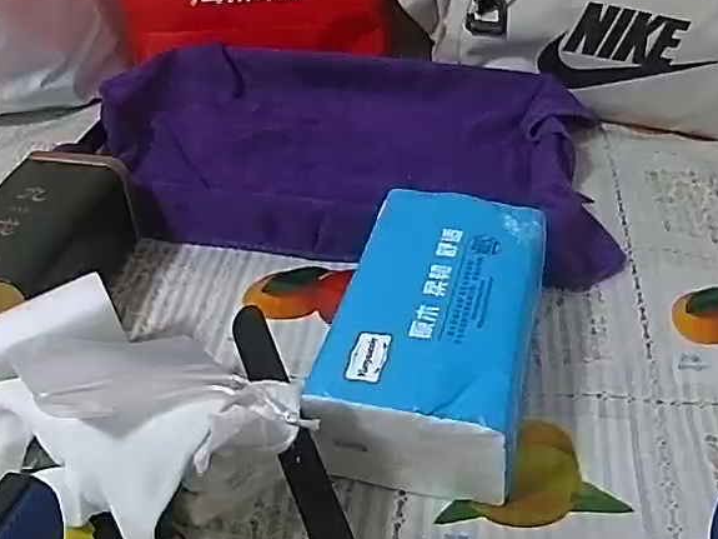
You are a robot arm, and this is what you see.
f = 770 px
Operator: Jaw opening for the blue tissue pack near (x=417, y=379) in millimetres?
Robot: 87
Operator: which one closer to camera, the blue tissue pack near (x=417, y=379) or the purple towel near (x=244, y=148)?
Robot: blue tissue pack
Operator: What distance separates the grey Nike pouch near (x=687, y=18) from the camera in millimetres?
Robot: 531
